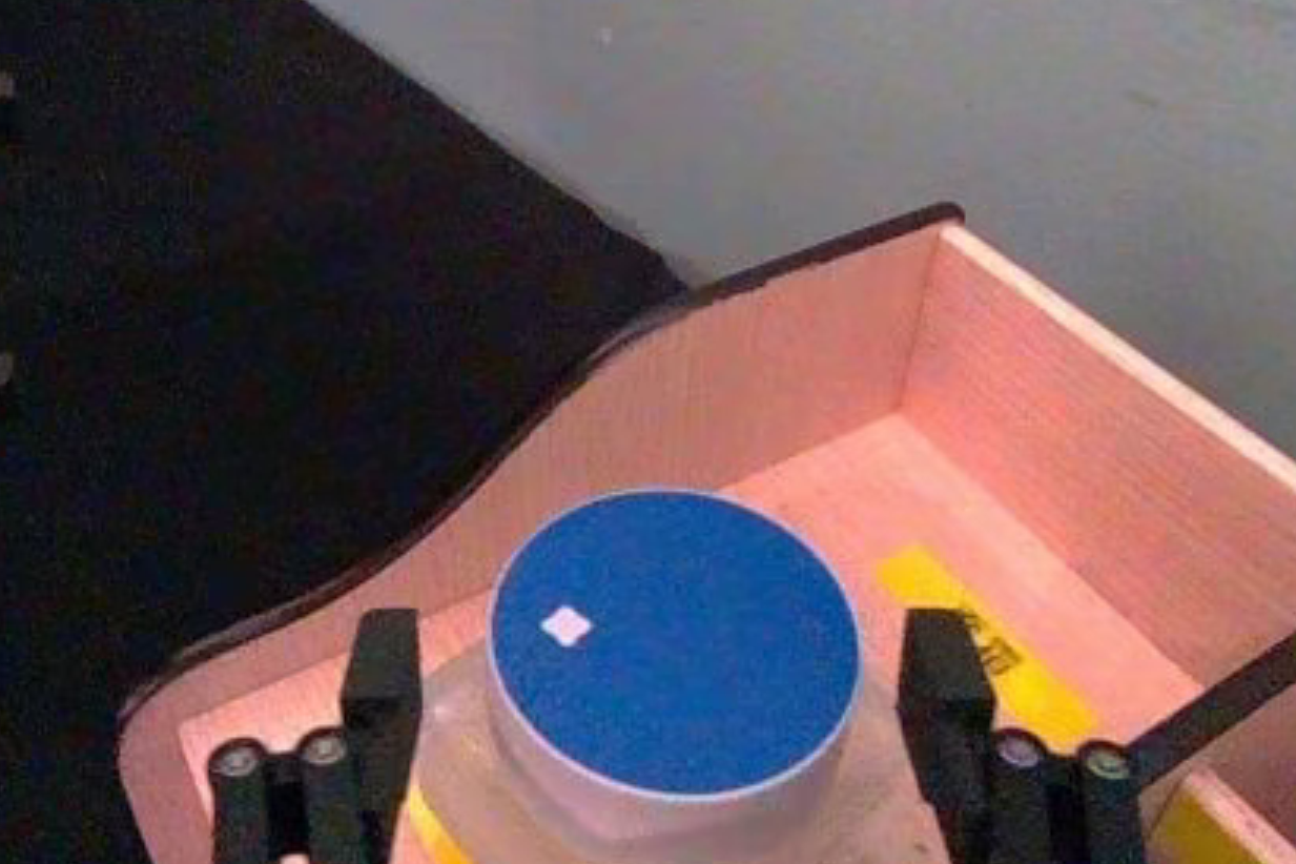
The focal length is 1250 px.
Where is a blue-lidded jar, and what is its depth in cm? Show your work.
Position in the image: (670, 682)
Edge pixels: (490, 684), (859, 684)
Span in the image = 859 − 490 = 369 px
True span ≈ 4.4 cm
Distance = focal length × true span / span in the image = 1250 × 4.4 / 369 = 14.9 cm
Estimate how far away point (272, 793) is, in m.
0.131
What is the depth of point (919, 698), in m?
0.147
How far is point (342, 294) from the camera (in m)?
0.465
